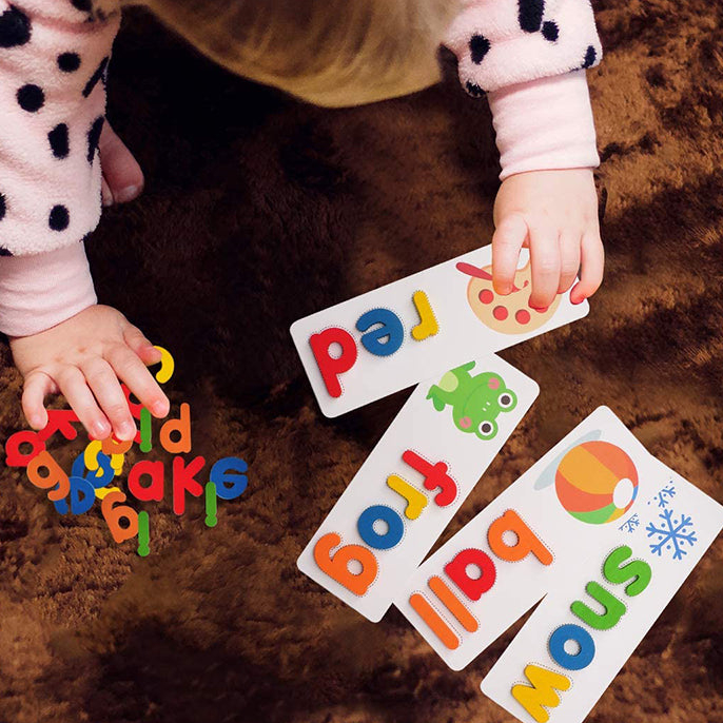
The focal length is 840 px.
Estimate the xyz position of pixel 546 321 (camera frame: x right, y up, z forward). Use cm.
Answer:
(17, 4, 75)

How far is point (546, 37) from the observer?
582 millimetres

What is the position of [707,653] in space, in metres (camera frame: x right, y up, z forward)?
(0.30, -0.25, 0.72)

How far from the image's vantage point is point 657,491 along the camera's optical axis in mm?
738

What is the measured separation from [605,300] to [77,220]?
0.45 metres

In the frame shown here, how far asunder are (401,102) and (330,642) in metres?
0.48

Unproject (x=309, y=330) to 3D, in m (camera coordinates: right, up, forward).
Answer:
(-0.05, 0.03, 0.75)

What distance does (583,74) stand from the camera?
0.63m

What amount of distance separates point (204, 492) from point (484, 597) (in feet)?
0.84

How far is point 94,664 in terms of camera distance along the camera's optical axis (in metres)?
0.70

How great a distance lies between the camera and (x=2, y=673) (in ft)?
2.25

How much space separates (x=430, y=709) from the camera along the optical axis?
2.35 ft

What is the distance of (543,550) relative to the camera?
2.39 ft

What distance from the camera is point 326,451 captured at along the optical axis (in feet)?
2.43

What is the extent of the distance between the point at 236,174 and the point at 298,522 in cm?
31

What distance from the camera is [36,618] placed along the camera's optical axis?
0.70m

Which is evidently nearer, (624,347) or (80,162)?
(80,162)

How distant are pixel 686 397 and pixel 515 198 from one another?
10.4 inches

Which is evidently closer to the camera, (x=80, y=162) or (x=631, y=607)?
(x=80, y=162)

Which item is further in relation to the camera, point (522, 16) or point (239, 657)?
point (239, 657)

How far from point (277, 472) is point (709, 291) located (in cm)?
42
